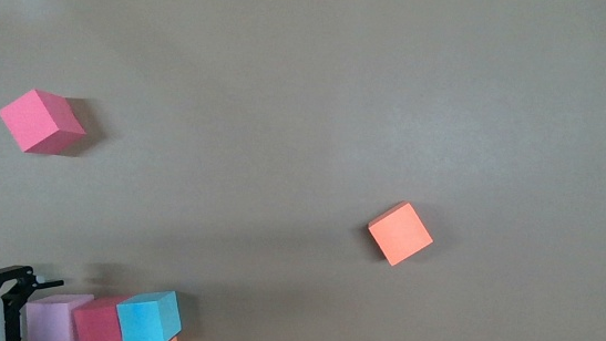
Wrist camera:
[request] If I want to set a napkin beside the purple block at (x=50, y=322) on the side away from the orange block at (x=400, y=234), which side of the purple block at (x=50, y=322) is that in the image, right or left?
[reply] left
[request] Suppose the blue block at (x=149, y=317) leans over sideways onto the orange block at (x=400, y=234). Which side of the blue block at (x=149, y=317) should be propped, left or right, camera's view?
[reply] right
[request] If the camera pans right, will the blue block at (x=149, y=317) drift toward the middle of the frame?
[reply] no
